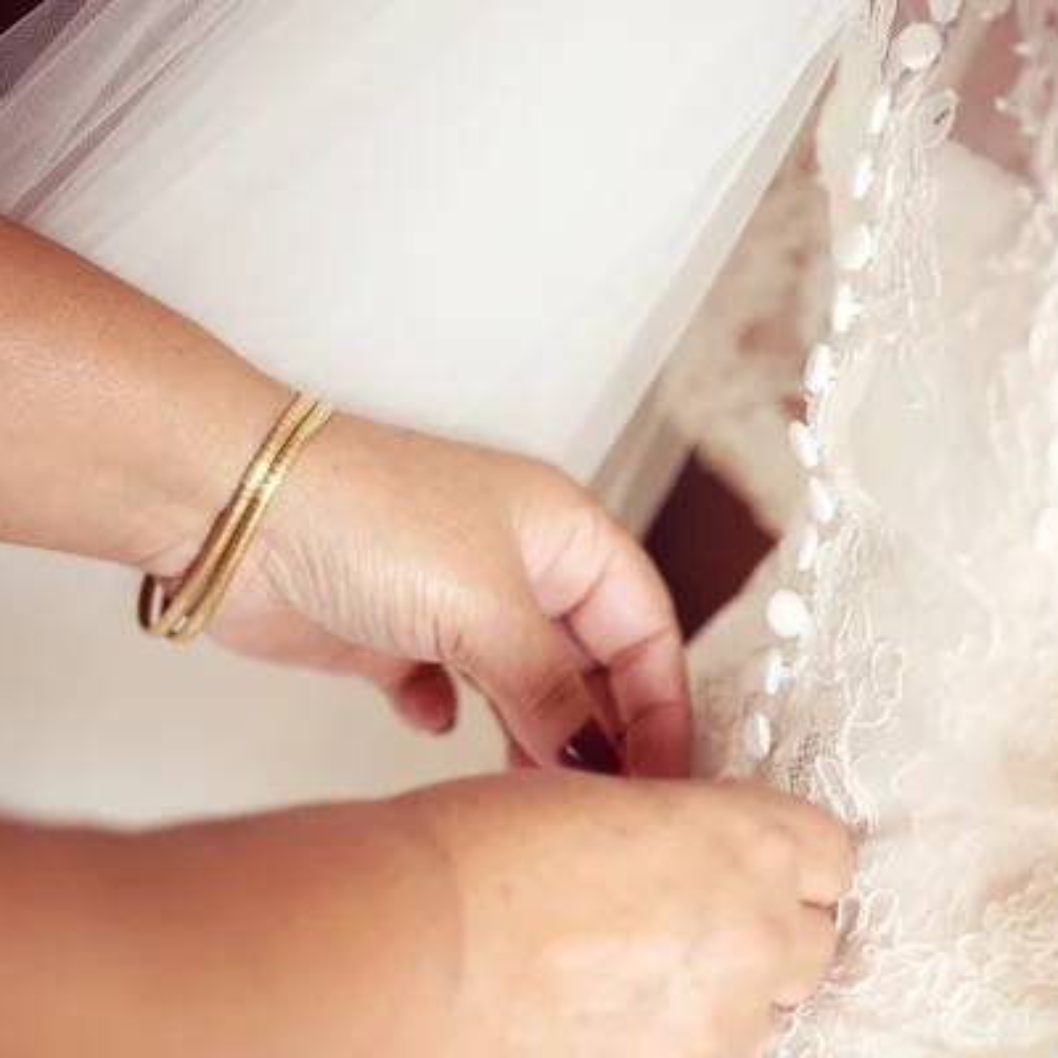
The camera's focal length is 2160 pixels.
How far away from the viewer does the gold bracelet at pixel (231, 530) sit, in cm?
That's 50.0 centimetres.
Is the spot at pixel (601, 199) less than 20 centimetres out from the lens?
no
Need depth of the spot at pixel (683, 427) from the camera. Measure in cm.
It's about 62.5 centimetres away.
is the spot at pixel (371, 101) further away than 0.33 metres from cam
yes
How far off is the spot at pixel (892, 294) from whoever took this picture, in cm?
45.5 centimetres from the camera.
